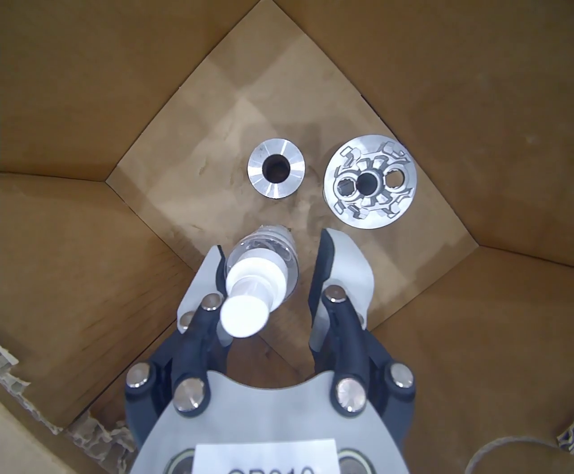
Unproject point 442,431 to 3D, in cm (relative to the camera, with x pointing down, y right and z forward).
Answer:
(10.5, 8.9, 10.9)

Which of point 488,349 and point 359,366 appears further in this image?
point 488,349

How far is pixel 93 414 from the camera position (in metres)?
0.08

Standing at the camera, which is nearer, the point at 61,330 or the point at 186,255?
the point at 61,330

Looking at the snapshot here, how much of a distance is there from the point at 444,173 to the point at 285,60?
0.504 feet

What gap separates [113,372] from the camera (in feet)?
0.33

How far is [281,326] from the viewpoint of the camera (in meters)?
0.21

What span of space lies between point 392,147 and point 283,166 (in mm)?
68

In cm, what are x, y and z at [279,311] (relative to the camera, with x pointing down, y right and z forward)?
(7.3, -0.1, 21.1)

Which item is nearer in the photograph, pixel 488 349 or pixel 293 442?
pixel 293 442

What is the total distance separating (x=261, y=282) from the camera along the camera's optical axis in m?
0.08

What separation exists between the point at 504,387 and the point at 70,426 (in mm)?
200

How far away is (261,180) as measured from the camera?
0.461 feet

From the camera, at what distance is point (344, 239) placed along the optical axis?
109 mm

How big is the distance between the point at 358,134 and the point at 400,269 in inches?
4.95

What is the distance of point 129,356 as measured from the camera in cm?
11.2

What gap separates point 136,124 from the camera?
6.85 inches
